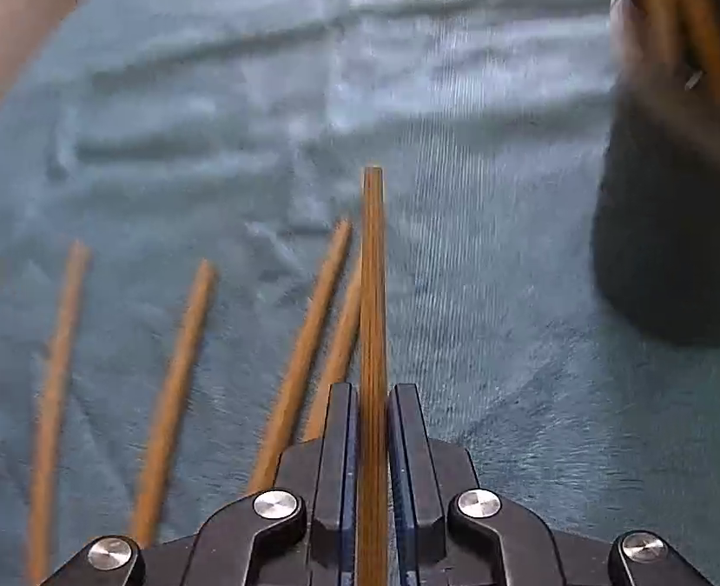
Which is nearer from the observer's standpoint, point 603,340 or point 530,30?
point 603,340

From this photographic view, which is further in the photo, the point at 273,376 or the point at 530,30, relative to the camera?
the point at 530,30

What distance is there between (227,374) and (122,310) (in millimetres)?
63

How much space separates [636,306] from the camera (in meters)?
0.153

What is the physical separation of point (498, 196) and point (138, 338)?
0.507 feet

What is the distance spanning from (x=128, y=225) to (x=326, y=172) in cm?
9.9

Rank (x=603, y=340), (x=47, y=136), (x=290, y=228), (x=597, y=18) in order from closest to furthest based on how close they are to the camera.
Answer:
1. (x=603, y=340)
2. (x=290, y=228)
3. (x=597, y=18)
4. (x=47, y=136)

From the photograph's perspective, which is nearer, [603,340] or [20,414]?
[603,340]

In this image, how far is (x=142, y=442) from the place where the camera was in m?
0.182

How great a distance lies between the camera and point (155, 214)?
0.236 metres

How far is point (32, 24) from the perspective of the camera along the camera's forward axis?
0.949m

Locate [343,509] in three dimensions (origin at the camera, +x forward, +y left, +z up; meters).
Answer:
(0.081, 0.003, -0.035)

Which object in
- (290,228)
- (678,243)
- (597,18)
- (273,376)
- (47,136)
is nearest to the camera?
(678,243)

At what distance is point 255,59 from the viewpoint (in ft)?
0.913

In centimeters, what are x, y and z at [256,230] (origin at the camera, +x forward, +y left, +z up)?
(21.6, 4.3, 2.5)

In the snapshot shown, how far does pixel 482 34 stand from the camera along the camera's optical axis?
0.246 m

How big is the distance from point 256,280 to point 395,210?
60 millimetres

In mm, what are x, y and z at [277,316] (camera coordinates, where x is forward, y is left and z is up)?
(195, 30, -9)

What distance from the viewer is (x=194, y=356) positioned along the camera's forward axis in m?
0.194

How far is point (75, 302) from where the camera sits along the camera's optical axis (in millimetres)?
222

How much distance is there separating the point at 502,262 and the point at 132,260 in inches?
6.25

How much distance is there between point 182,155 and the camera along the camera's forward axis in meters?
0.251

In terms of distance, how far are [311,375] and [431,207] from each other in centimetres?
7.8
